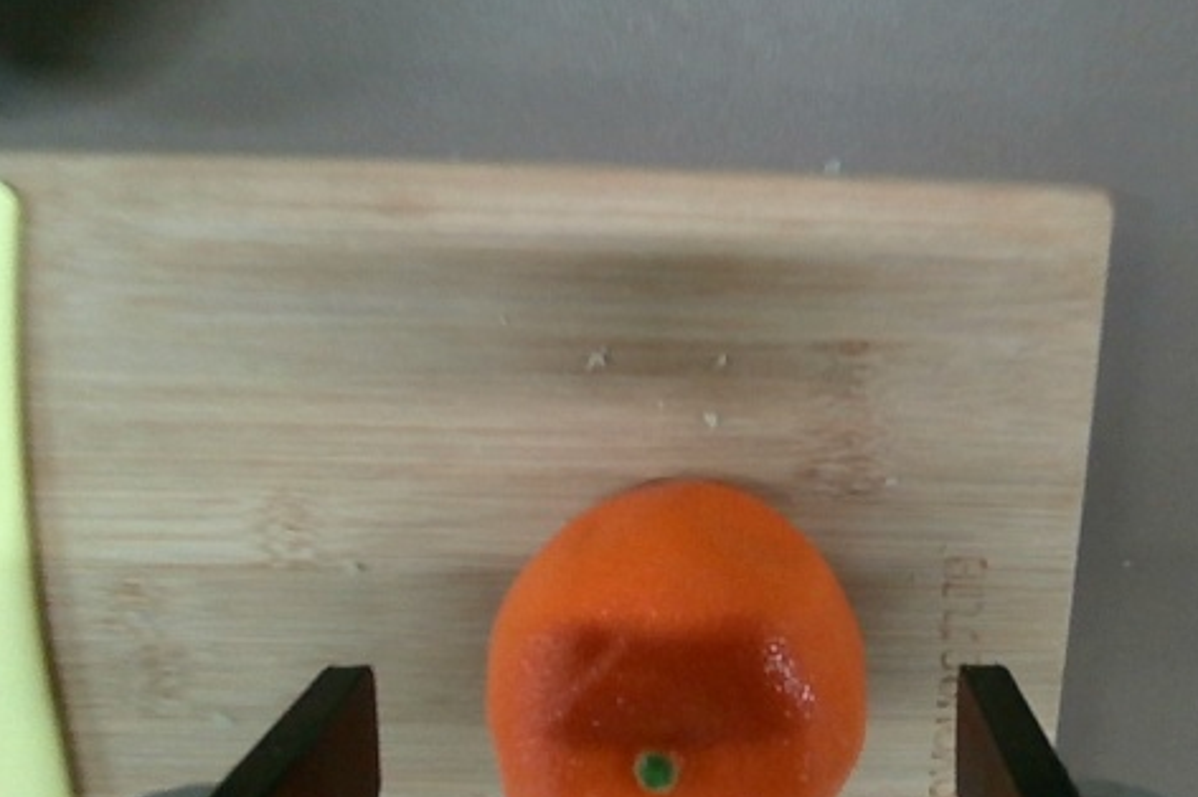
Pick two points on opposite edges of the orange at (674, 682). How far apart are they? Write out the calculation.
Real size: about 7.3 cm
Endpoints: (486, 682), (866, 682)
Size in pixels = 866 - 486 = 380 px
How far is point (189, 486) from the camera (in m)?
0.21
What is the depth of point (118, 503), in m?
0.21
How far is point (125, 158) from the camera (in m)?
0.20
